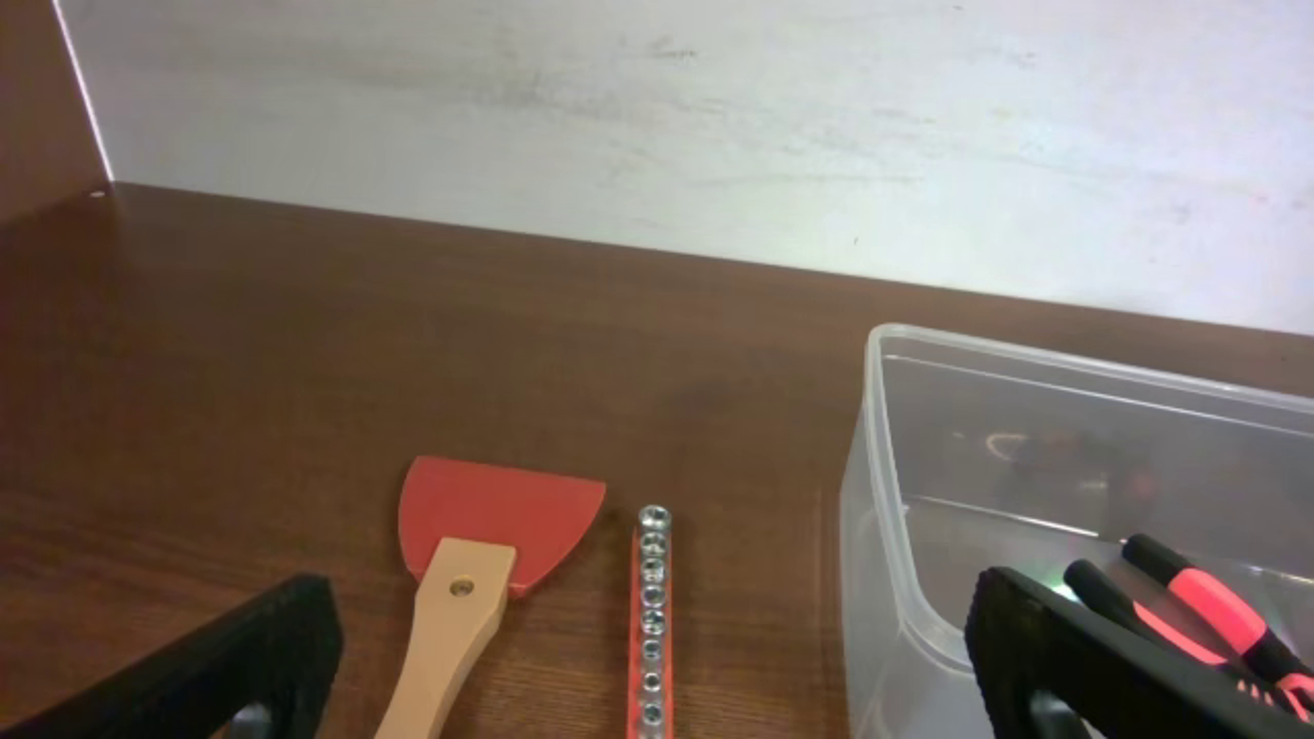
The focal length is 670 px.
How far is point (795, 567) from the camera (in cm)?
32.2
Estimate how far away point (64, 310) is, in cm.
43.6
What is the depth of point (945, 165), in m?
0.565
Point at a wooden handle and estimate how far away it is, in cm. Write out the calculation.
Location: (462, 586)
Endpoints: (411, 633), (478, 652)
Apparent size = √((478 − 411)² + (652 − 633)²) = 70 px
Actual size ≈ 2.7 cm
Distance = focal length × actual size ÷ apparent size = 670 × 2.7 ÷ 70 = 25.8 cm
